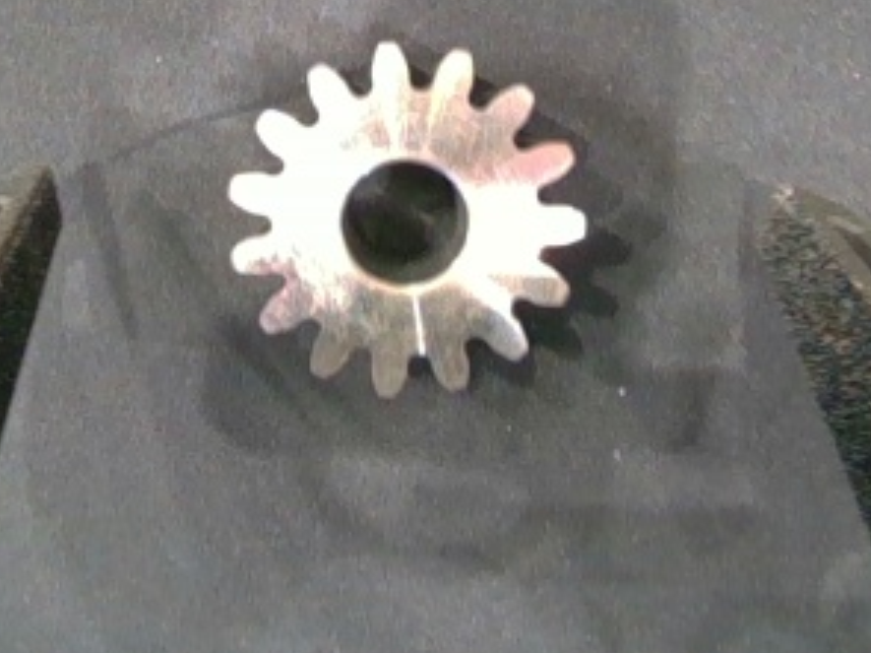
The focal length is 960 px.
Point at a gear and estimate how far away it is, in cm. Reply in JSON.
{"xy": [405, 240], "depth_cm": 13.4}
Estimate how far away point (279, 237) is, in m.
0.12
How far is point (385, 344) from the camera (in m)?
0.12
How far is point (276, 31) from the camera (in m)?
0.13
